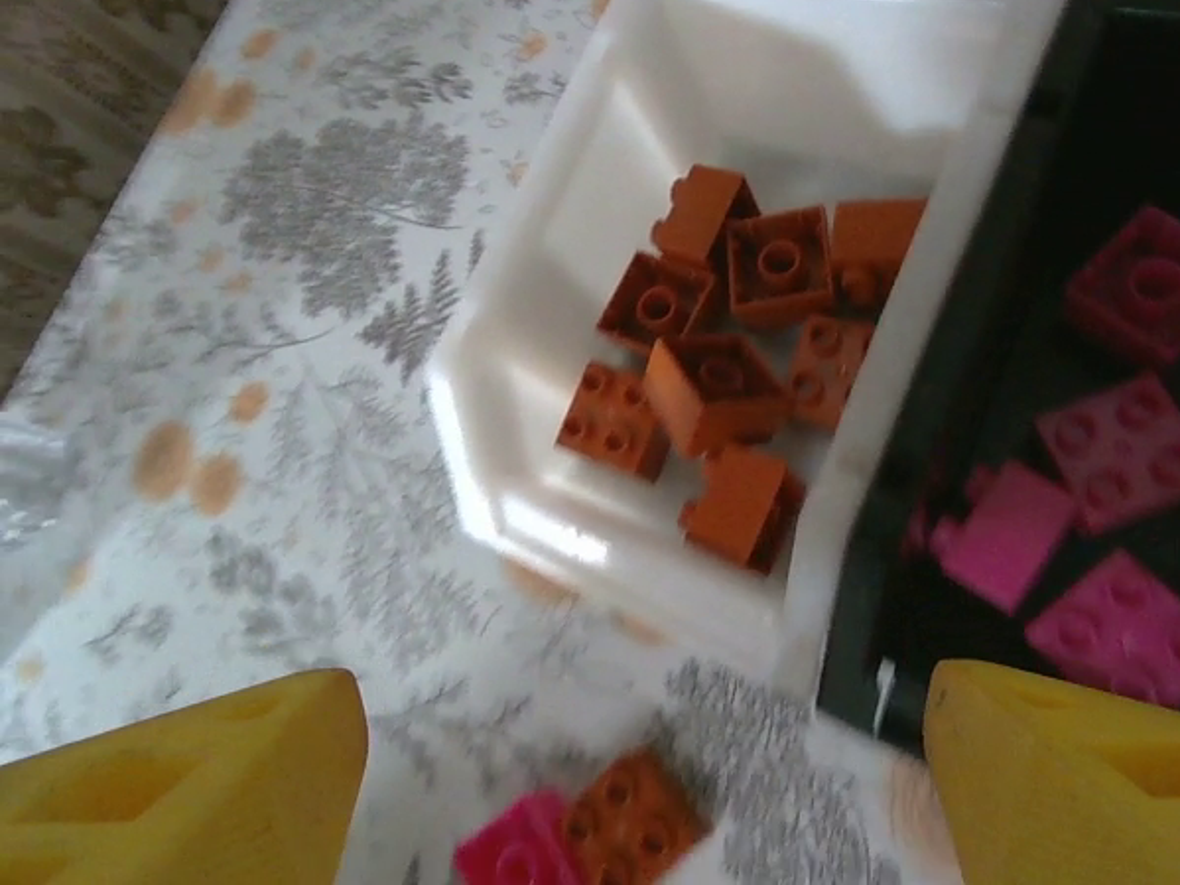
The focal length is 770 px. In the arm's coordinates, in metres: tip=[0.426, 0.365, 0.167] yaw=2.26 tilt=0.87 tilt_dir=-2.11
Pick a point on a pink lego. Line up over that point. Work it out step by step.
Pink lego: at (1117, 633)
Where the gripper would land: (811, 702)
Offset right in the image ≈ 0.071 m
Offset up in the image ≈ 0.013 m
Image right, in the arm's axes = (cos(yaw), sin(yaw)) = (cos(2.26), sin(2.26)) = (-0.636, 0.772)
Image up, in the arm's axes = (-sin(yaw), cos(yaw)) = (-0.772, -0.636)
Move = offset right · image right + offset up · image up = 0.071 · (-0.636, 0.772) + 0.013 · (-0.772, -0.636) = (-0.055, 0.047) m
Target = tip + move = (0.426, 0.365) + (-0.055, 0.047) = (0.371, 0.412) m
Distance to move = √((-0.055)² + 0.047²) = 0.072 m
Lined up before the move (within 0.02 m)? 0.072 ≥ 0.02, so no
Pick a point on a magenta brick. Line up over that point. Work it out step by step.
Magenta brick: at (1163, 282)
Where the gripper would land: (811, 702)
Offset right in the image ≈ 0.099 m
Offset up in the image ≈ 0.100 m
Image right, in the arm's axes = (cos(yaw), sin(yaw)) = (cos(2.26), sin(2.26)) = (-0.636, 0.772)
Image up, in the arm's axes = (-sin(yaw), cos(yaw)) = (-0.772, -0.636)
Move = offset right · image right + offset up · image up = 0.099 · (-0.636, 0.772) + 0.100 · (-0.772, -0.636) = (-0.140, 0.013) m
Target = tip + move = (0.426, 0.365) + (-0.140, 0.013) = (0.286, 0.378) m
Distance to move = √((-0.140)² + 0.013²) = 0.141 m
Lined up before the move (within 0.02 m)? 0.141 ≥ 0.02, so no
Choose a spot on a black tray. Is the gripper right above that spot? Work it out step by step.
Black tray: at (1145, 97)
Where the gripper would land: (811, 702)
Offset right in the image ≈ 0.096 m
Offset up in the image ≈ 0.131 m
Image right, in the arm's axes = (cos(yaw), sin(yaw)) = (cos(2.26), sin(2.26)) = (-0.636, 0.772)
Image up, in the arm's axes = (-sin(yaw), cos(yaw)) = (-0.772, -0.636)
Move = offset right · image right + offset up · image up = 0.096 · (-0.636, 0.772) + 0.131 · (-0.772, -0.636) = (-0.162, -0.009) m
Target = tip + move = (0.426, 0.365) + (-0.162, -0.009) = (0.264, 0.356) m
Distance to move = √((-0.162)² + (-0.009)²) = 0.162 m
Lined up (within 0.02 m)? 0.162 ≥ 0.02, so no
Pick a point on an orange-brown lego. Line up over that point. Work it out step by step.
Orange-brown lego: at (611, 426)
Where the gripper would land: (811, 702)
Offset right in the image ≈ -0.057 m
Offset up in the image ≈ 0.083 m
Image right, in the arm's axes = (cos(yaw), sin(yaw)) = (cos(2.26), sin(2.26)) = (-0.636, 0.772)
Image up, in the arm's axes = (-sin(yaw), cos(yaw)) = (-0.772, -0.636)
Move = offset right · image right + offset up · image up = -0.057 · (-0.636, 0.772) + 0.083 · (-0.772, -0.636) = (-0.028, -0.097) m
Target = tip + move = (0.426, 0.365) + (-0.028, -0.097) = (0.398, 0.268) m
Distance to move = √((-0.028)² + (-0.097)²) = 0.101 m
Lined up before the move (within 0.02 m)? 0.101 ≥ 0.02, so no
